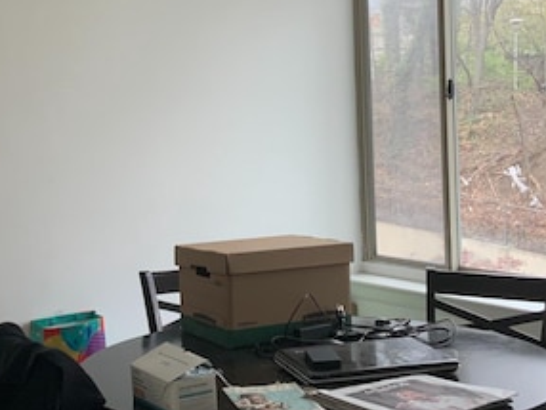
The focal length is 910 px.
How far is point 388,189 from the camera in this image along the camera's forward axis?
14.0 ft

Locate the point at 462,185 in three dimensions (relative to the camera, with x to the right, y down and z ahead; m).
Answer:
(0.80, -0.08, 3.96)

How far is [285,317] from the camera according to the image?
2600 mm

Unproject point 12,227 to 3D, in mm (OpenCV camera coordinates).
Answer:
(-987, 87, 3377)

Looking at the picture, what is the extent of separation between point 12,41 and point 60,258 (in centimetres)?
86

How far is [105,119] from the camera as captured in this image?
358cm

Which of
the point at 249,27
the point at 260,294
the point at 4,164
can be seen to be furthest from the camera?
the point at 249,27

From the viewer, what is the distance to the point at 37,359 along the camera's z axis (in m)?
2.02

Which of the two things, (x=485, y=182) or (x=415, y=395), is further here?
(x=485, y=182)

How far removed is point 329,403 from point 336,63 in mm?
2523

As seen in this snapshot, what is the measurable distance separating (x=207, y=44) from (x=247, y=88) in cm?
27

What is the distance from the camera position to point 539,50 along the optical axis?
11.8 feet

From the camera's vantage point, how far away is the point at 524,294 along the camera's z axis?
114 inches

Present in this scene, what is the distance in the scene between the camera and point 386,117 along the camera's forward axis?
4.25 m

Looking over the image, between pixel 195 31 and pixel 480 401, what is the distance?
7.54ft

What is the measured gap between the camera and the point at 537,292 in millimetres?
2875

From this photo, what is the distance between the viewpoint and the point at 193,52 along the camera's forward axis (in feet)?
12.5

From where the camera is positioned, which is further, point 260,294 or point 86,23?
point 86,23

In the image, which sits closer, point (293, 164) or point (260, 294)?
point (260, 294)

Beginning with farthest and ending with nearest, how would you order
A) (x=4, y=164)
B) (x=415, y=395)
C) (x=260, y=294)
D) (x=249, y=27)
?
(x=249, y=27)
(x=4, y=164)
(x=260, y=294)
(x=415, y=395)

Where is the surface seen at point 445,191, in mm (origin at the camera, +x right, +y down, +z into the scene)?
(738, -60, 3988)

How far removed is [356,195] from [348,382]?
7.42 feet

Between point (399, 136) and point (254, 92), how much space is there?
2.34 ft
